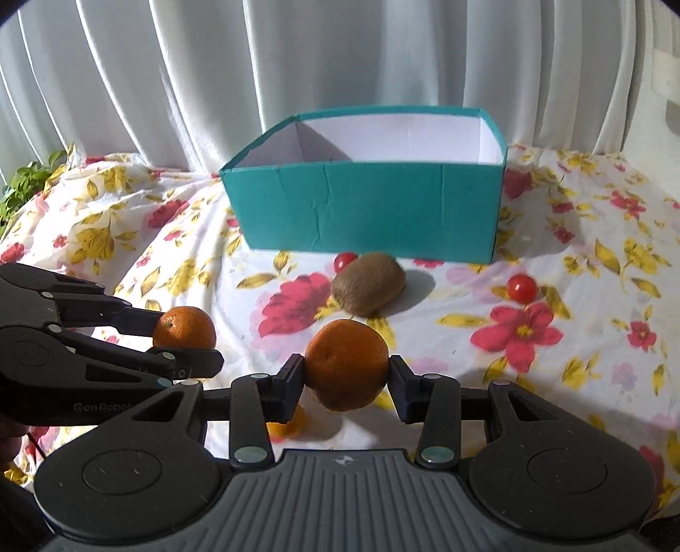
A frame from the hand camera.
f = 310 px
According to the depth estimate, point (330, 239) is 13.2 inches from the camera.
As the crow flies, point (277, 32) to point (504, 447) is 21.4 inches.
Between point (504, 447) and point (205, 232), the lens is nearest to point (504, 447).
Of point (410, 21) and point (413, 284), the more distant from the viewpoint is point (410, 21).
